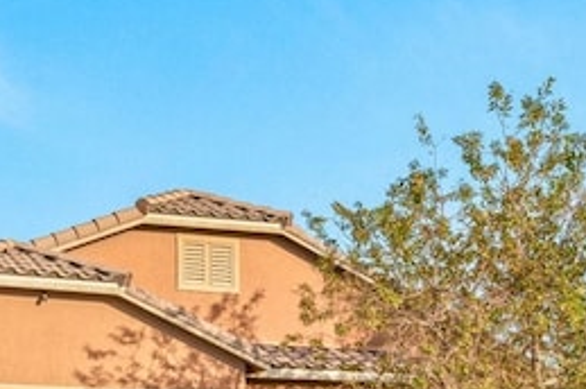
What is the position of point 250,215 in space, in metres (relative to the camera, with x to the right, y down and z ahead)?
(-0.81, 0.41, 27.69)

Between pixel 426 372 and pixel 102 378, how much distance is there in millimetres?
5534

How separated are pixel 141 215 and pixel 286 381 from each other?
4321 mm

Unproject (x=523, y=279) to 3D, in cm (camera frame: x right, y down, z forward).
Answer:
(317, 116, 1991)

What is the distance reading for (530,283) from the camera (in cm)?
1981

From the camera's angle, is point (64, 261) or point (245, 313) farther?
point (245, 313)

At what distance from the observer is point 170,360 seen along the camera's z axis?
23.6 metres

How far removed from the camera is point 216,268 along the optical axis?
27652mm

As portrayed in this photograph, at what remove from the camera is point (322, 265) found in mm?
21926

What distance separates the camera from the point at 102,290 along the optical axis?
2295 centimetres

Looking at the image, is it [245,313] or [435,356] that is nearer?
[435,356]

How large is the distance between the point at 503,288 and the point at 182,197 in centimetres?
918

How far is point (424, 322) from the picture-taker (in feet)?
67.1

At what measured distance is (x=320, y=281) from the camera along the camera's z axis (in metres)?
27.7

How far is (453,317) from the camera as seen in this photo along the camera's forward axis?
2034 centimetres

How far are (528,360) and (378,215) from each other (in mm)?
2933

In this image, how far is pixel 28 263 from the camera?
22.9 m

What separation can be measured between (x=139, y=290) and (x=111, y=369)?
1.34 m

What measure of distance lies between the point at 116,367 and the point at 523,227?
7167mm

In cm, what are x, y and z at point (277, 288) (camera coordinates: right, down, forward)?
(-30, 179, 2779)

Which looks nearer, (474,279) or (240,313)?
(474,279)
